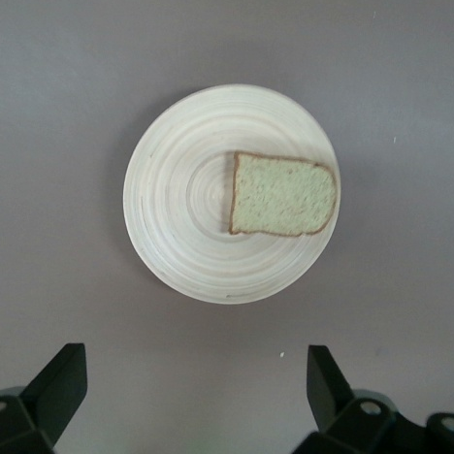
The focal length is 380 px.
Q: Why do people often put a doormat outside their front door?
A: So that people can wipe dirt off their shoes before coming in.
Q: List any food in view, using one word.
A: Bread
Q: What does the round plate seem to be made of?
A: Pale wood, by the look
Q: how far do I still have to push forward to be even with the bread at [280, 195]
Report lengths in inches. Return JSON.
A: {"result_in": 14.2}
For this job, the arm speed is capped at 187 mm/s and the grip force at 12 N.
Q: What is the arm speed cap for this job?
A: The arm speed is capped at 187 mm/s.
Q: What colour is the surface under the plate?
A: Plain grey
